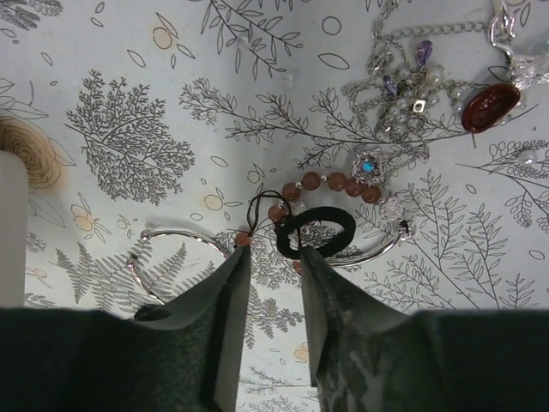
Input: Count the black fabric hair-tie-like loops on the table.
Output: There is one black loop.
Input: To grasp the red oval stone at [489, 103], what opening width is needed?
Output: Side to side, the width of the red oval stone at [489, 103] is about 0.5 in.
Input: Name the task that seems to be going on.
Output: Picking up or sorting jewelry
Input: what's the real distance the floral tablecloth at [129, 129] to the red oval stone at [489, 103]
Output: From the floral tablecloth at [129, 129] to the red oval stone at [489, 103] it is 5.6 in.
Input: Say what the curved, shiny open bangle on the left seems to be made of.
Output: Silver-coloured metal
